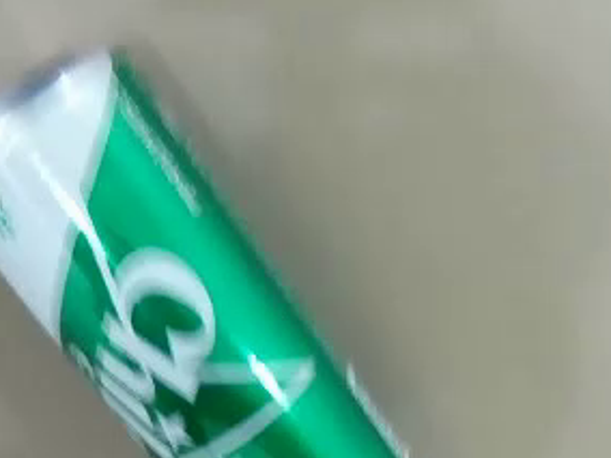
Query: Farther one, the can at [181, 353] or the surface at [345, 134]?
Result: The surface at [345, 134]
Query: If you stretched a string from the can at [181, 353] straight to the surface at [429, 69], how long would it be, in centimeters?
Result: 10.6 centimeters
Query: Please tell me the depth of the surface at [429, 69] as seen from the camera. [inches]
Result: 8.2 inches
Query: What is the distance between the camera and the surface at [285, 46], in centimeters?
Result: 19.9 centimeters
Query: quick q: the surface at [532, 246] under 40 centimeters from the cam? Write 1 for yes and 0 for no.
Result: 1
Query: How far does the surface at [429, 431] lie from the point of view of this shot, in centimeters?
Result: 23.3 centimeters
